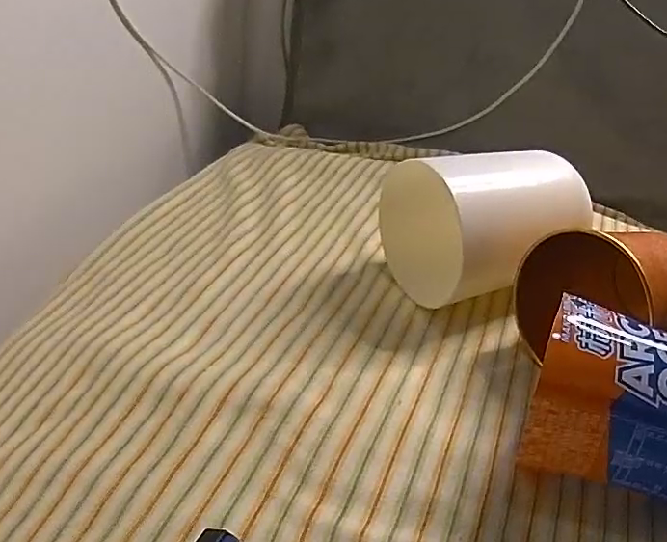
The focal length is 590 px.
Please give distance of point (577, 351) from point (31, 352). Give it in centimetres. 23.9
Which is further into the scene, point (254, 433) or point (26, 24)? point (26, 24)
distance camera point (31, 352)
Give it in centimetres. 25.8
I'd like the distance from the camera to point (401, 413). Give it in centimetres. 22.7
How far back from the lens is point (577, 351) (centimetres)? 17.3
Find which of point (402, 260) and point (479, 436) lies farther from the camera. point (402, 260)
